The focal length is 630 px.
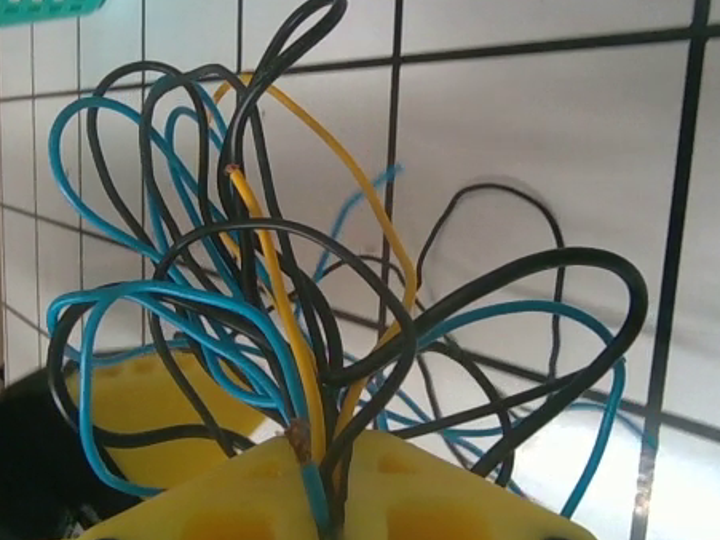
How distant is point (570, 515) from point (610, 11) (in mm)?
146

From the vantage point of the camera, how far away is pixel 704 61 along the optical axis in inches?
6.25

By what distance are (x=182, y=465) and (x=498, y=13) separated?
0.551 ft

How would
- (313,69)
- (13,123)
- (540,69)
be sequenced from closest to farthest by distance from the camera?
(540,69), (313,69), (13,123)

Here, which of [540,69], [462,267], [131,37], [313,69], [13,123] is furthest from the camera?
[13,123]

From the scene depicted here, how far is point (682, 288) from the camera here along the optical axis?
0.554 ft

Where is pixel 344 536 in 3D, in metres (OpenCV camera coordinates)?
(-0.002, 0.027, 0.065)

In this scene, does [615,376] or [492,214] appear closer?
[615,376]

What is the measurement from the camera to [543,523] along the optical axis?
2.68 inches

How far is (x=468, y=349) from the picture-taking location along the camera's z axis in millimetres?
218

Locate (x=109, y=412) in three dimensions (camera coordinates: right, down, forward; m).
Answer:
(-0.073, 0.042, 0.181)

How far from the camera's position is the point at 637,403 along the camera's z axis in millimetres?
180

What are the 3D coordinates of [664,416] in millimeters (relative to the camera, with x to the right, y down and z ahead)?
(81, 39, 176)

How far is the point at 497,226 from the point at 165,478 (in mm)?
128

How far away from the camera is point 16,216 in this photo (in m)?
0.55

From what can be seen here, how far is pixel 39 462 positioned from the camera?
0.609 feet

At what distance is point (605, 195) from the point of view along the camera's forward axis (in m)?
0.18

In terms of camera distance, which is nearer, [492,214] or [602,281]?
[602,281]

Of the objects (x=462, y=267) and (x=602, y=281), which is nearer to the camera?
(x=602, y=281)

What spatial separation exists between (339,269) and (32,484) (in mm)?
133

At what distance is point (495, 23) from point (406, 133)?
0.160 feet

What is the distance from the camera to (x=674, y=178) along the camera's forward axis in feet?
0.55

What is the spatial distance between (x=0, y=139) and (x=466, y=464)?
545mm
